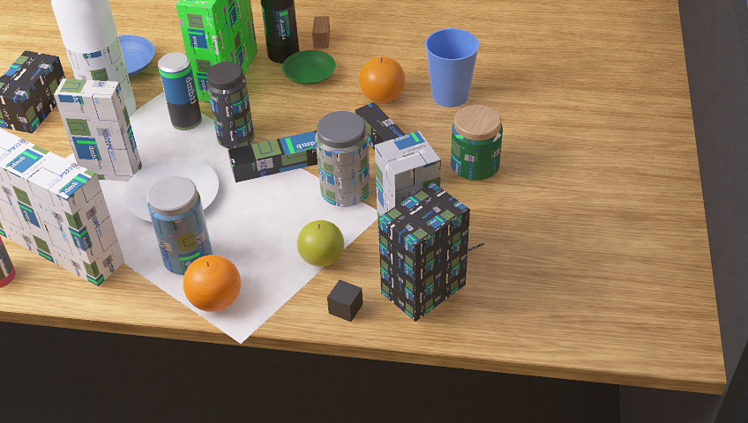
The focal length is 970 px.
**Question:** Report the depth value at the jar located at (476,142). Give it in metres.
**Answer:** ~1.51 m.

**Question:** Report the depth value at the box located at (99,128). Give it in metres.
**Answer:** ~1.51 m.

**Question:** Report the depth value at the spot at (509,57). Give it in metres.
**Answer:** ~1.80 m.

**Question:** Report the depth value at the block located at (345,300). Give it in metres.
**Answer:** ~1.36 m.

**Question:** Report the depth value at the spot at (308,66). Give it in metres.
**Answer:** ~1.79 m.

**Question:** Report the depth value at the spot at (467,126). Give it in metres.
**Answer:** ~1.51 m.

